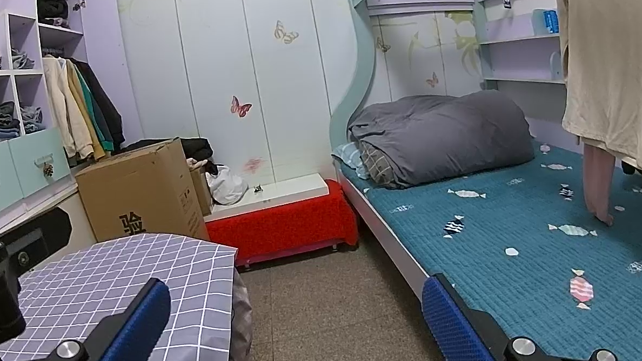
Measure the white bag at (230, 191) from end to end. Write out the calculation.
Physical size ≈ 18.5 cm
Opposite edges: (215, 176), (239, 200)
Apparent size = √((239 − 215)² + (200 − 176)²) = 34 px
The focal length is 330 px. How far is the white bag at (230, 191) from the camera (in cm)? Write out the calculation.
Depth = focal length × physical size / apparent size = 330 × 18.5 / 34 = 179.6 cm
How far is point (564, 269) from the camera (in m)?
0.621
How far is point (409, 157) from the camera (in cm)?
136.5
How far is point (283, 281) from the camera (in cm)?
168.3
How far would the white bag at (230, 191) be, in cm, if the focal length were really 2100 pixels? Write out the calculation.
Depth = focal length × physical size / apparent size = 2100 × 18.5 / 34 = 1142.6 cm
